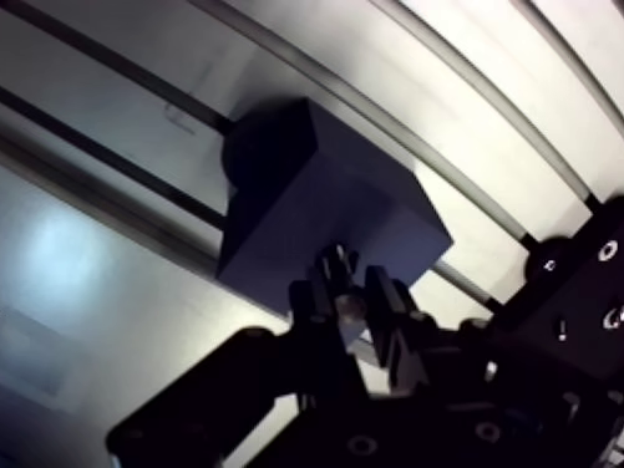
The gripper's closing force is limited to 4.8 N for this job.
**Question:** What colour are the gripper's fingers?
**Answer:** The gripper's fingers are black.

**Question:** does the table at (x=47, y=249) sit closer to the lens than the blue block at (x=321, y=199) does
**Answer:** No.

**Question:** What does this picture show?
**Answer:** A robot gripper's fingers are at a dark, angular block on a pale metallic surface with long parallel grooves.

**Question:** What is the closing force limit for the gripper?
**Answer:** 4.8 N

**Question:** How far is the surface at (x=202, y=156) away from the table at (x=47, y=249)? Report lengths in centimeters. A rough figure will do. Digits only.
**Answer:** 11

